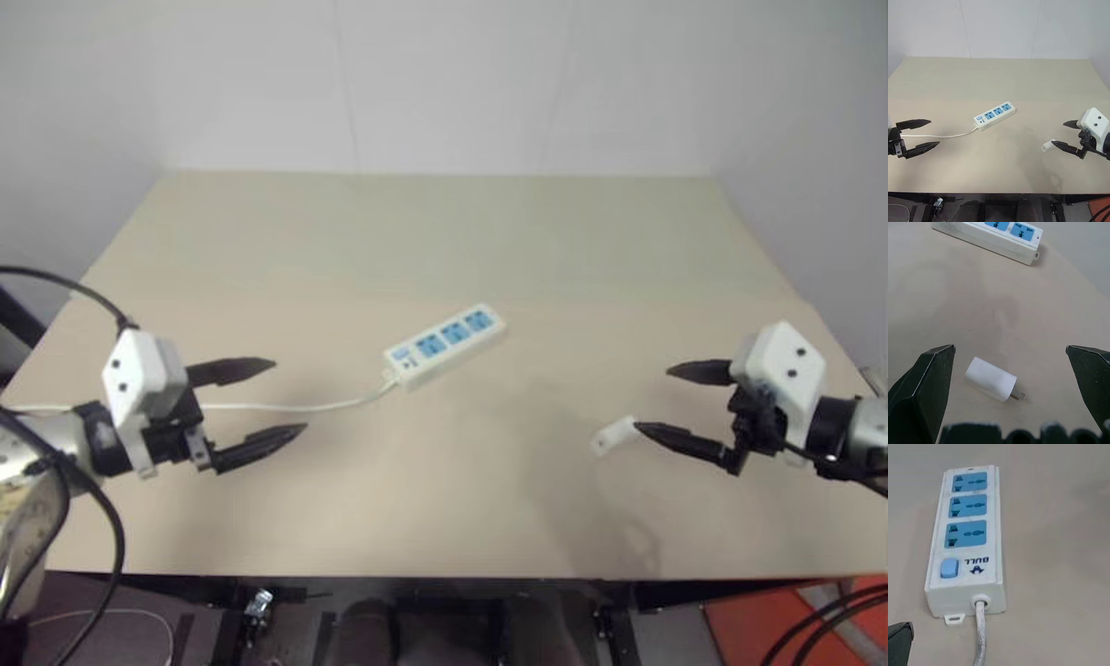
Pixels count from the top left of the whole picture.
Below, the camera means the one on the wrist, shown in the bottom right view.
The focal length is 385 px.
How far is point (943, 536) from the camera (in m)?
0.310
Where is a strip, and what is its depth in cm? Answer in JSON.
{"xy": [965, 540], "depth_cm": 30.4}
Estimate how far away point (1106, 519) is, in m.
0.368
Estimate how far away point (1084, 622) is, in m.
0.289
